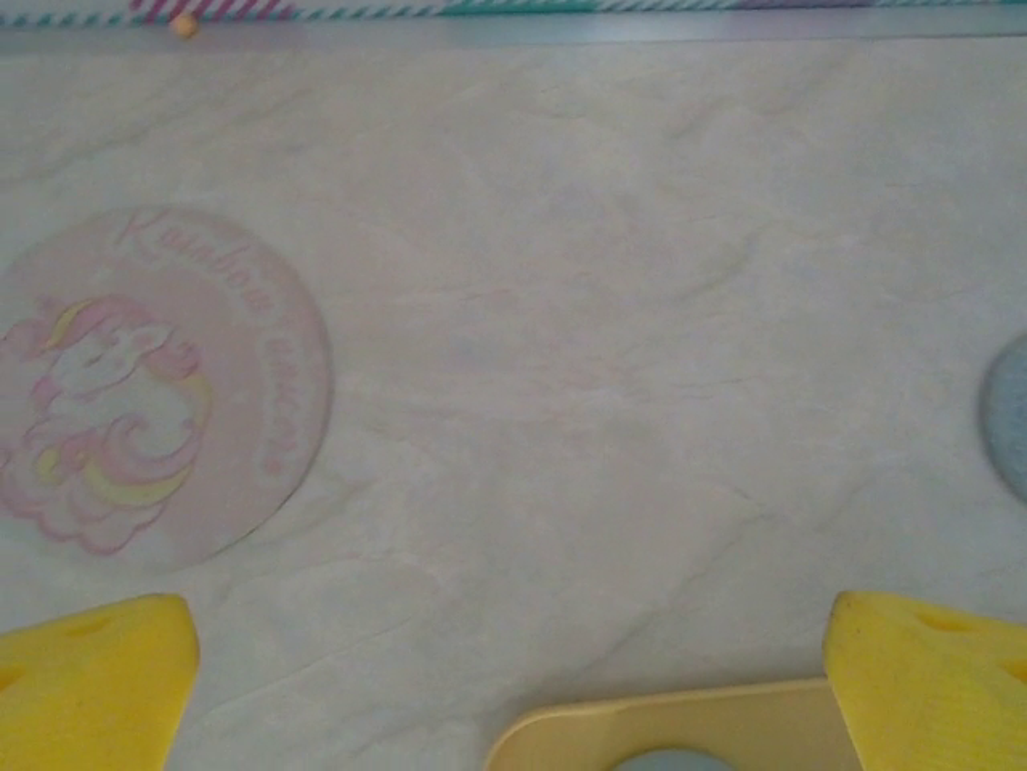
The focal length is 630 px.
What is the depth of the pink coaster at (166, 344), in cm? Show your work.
Real size ≈ 18.0 cm
Edge pixels: (164, 208), (164, 564)
Apparent size = 564 - 208 = 356 px
Distance = focal length * real size / apparent size = 630 * 18.0 / 356 = 31.9 cm
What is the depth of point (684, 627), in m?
0.308
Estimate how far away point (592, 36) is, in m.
0.360
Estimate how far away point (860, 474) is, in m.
0.324
